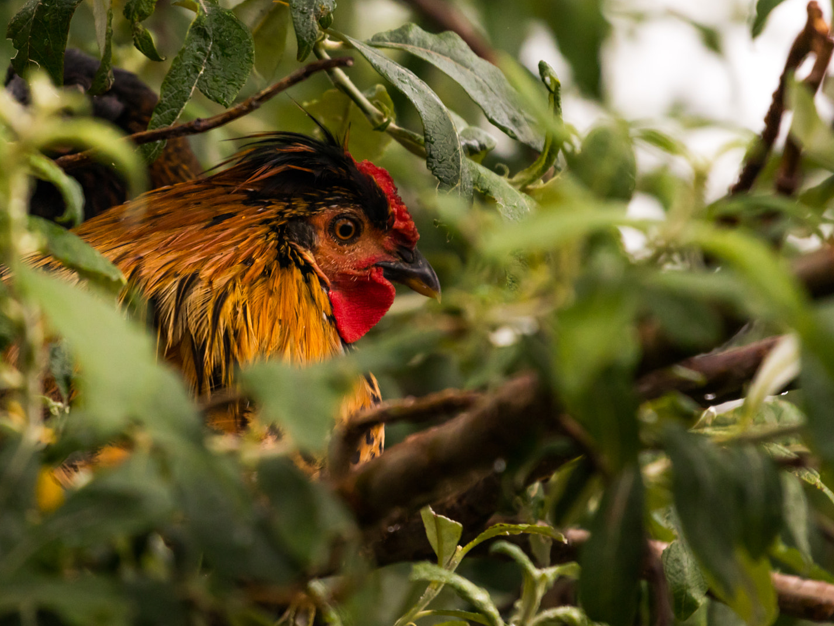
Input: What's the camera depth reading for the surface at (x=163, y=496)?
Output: 16.0 in
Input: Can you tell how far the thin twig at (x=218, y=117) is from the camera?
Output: 21.3 in
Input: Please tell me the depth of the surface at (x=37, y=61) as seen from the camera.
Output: 23.9 in
